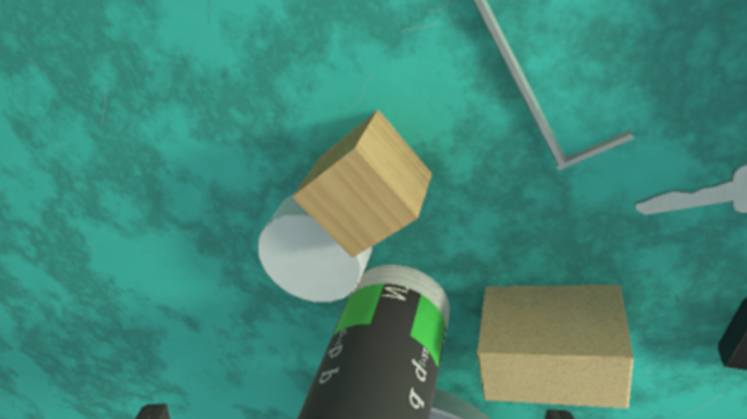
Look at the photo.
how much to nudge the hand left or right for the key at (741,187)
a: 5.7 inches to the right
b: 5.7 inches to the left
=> a
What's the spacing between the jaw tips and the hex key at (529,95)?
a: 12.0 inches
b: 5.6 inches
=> b
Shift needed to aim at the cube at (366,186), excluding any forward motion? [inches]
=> 0.1 inches to the right, then 0.6 inches up.
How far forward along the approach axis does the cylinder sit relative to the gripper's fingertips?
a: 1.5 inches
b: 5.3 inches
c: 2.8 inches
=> b
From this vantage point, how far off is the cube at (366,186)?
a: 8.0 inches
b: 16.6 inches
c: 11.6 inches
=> a
